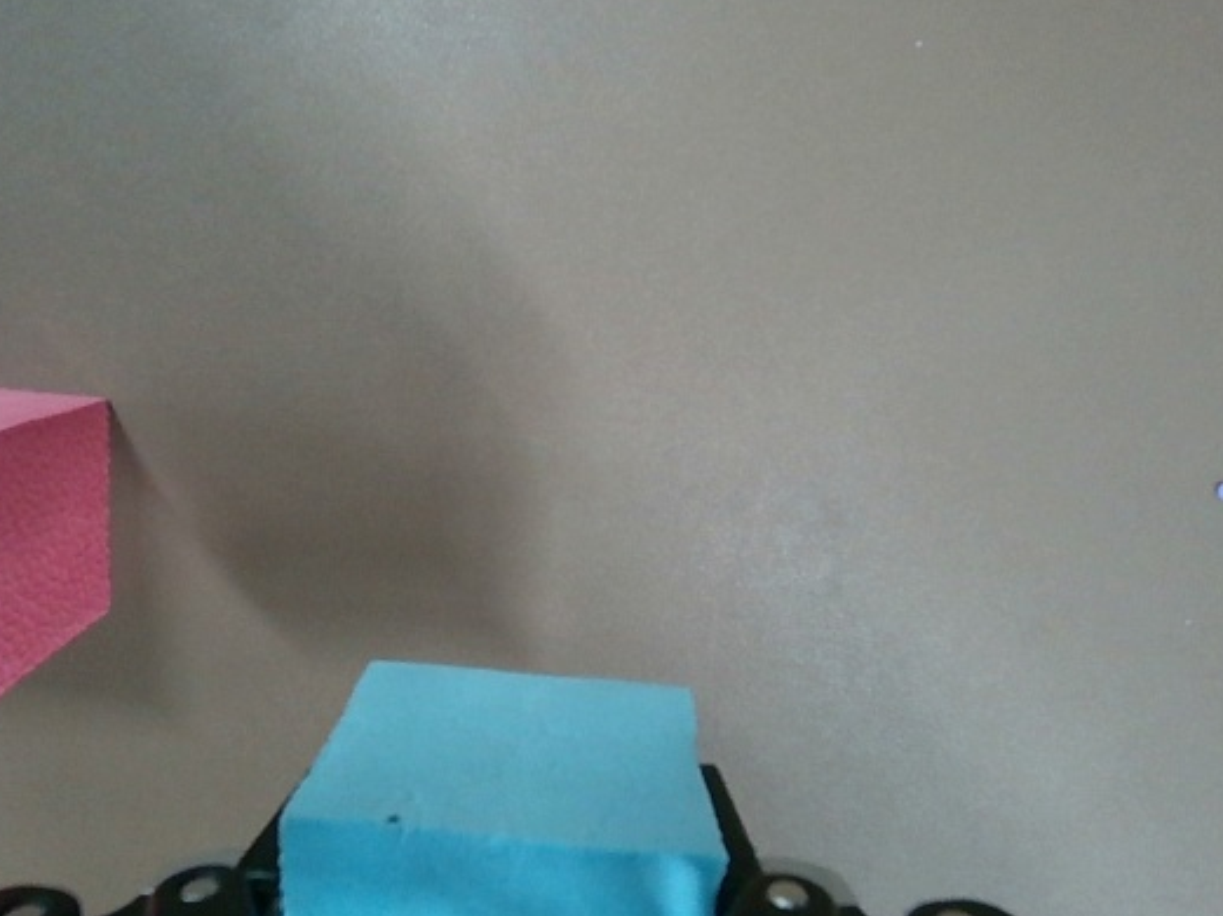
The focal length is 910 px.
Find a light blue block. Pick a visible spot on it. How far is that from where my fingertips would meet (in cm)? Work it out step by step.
Where the fingertips would meet: pixel (516, 835), depth ≈ 16.4 cm
Light blue block: pixel (501, 844), depth ≈ 12.0 cm
Ahead = object depth − fingertip depth = 12.0 − 16.4 = -4.4 cm
Right of the fingertips ≈ 0.1 cm
Down from the fingertips ≈ -1.6 cm
Straight-line distance = √(ahead² + right² + down²) = √((-4.4)² + 0.1² + (-1.6)²) = 4.7 cm
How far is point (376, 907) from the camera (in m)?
0.12
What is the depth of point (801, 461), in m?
0.25
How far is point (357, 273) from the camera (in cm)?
23.0
